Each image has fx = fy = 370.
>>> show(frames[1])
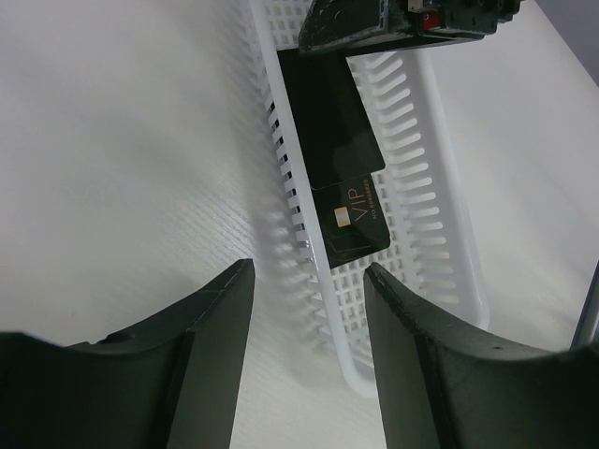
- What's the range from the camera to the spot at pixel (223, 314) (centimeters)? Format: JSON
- {"result_cm": 10.1}
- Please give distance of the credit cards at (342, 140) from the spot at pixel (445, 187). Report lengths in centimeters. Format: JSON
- {"result_cm": 8.0}
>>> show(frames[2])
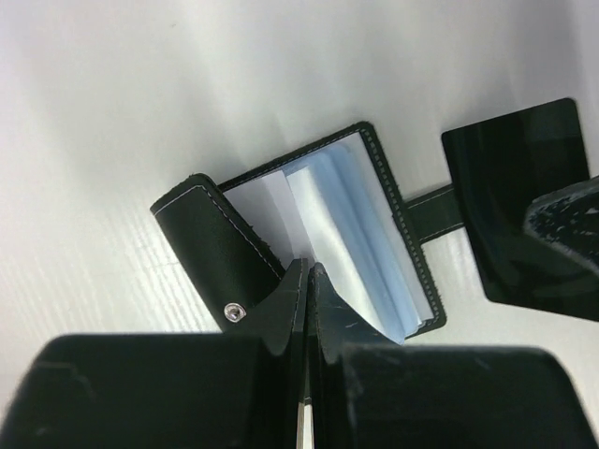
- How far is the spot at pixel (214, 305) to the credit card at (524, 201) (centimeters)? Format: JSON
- {"result_cm": 13.3}
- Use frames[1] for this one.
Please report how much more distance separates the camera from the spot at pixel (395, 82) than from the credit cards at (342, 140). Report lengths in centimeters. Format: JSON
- {"result_cm": 3.8}
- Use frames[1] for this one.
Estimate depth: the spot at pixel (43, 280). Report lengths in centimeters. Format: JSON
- {"result_cm": 16.1}
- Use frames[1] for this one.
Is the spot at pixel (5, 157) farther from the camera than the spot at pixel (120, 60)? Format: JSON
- {"result": false}
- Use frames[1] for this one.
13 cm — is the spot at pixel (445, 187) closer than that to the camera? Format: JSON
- {"result": false}
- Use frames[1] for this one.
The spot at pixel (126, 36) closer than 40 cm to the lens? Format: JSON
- {"result": true}
